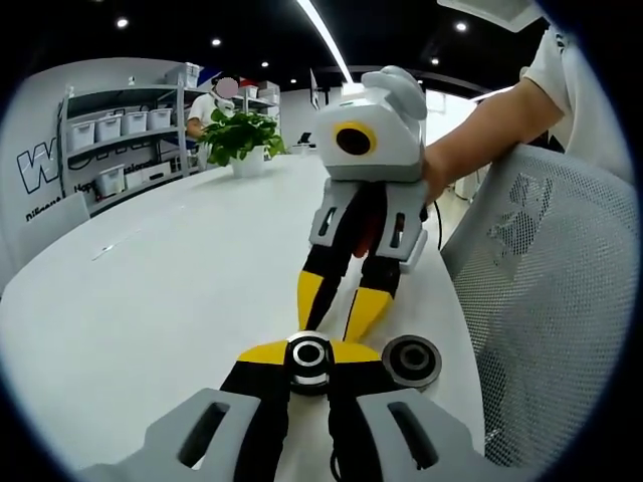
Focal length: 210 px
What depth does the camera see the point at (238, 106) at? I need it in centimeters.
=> 293.6 centimeters
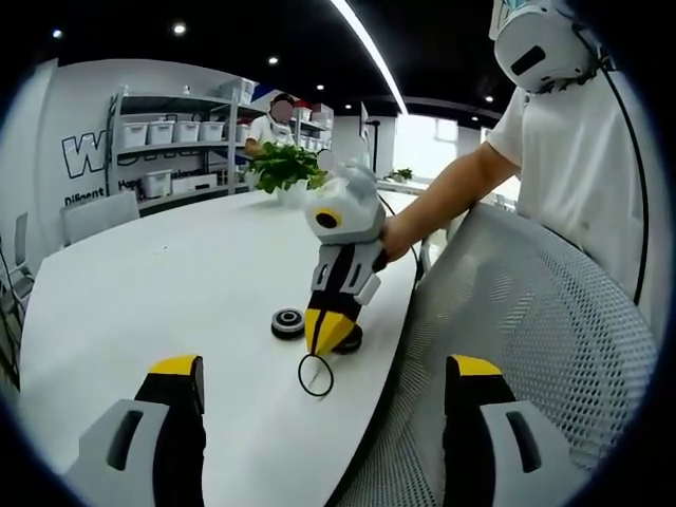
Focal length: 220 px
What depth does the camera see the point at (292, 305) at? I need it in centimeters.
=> 32.3 centimeters
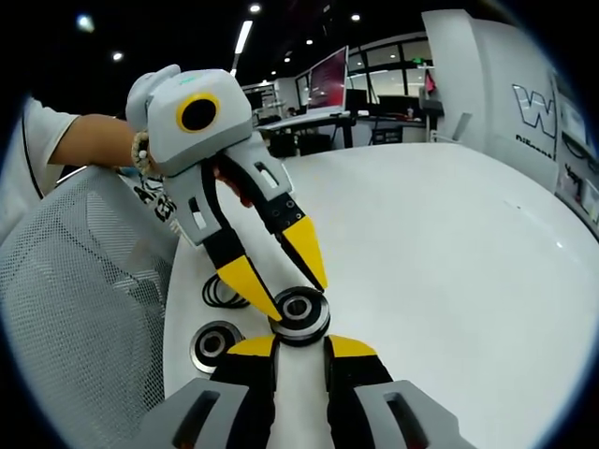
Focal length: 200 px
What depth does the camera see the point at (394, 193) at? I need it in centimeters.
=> 26.9 centimeters
